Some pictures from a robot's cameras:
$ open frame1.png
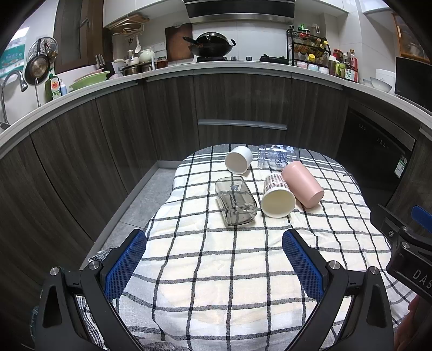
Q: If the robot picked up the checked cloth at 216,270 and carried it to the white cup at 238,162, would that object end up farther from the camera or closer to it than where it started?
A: farther
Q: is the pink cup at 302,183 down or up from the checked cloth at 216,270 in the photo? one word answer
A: up
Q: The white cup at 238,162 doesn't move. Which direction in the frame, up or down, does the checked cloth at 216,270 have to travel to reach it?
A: up
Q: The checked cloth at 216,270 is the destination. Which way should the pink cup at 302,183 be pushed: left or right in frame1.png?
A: left
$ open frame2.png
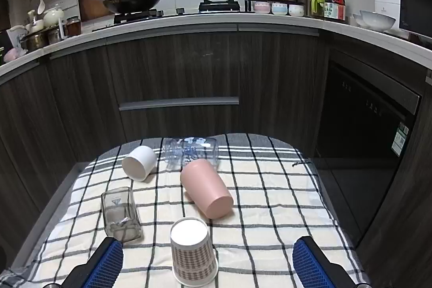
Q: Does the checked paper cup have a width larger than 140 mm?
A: no
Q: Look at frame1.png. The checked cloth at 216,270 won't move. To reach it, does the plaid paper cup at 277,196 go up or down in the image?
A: down
